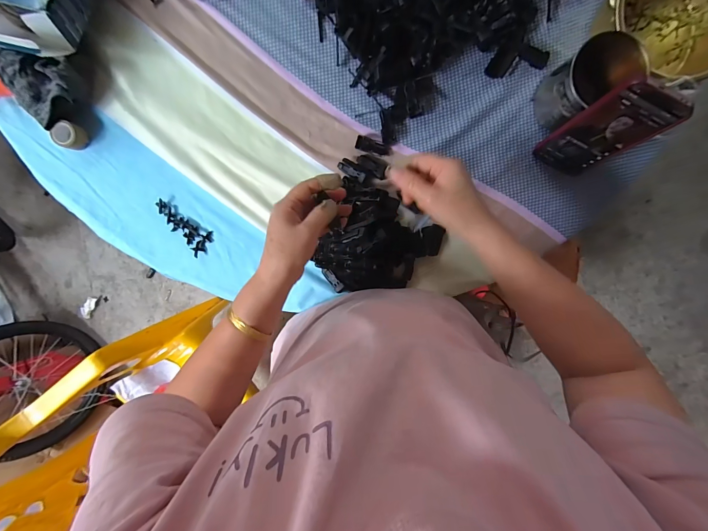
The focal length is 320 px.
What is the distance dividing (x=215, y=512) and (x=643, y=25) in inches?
28.41

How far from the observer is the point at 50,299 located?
4.652 ft

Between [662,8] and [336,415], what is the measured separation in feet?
2.190

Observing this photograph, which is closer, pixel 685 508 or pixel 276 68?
pixel 685 508

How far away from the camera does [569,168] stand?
475 mm

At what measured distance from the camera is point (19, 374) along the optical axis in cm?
125.8

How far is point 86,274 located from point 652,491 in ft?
5.990

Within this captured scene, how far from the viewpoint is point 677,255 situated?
132.6 centimetres

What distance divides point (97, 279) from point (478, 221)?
165.4 cm

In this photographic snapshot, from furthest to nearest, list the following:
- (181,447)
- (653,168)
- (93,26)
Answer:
(653,168) > (93,26) > (181,447)

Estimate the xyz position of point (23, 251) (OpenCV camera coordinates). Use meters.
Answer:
(-1.451, -0.063, 1.390)

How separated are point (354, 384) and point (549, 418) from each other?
0.130 m

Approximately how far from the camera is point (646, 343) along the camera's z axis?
1.385m

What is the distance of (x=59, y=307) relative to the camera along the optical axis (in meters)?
1.422

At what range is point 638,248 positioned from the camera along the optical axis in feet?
4.221

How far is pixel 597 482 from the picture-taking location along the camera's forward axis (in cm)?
17.6

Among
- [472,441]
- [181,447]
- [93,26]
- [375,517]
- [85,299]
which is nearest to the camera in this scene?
[375,517]

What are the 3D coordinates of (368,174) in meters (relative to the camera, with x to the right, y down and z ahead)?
(0.022, -0.135, 0.466)

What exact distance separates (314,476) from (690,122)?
1902mm

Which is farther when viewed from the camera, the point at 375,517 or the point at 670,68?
the point at 670,68

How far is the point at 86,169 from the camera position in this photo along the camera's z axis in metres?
0.500

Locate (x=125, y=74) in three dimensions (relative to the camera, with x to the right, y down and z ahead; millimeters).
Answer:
(-338, -282, 469)

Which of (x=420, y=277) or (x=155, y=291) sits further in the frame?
(x=155, y=291)
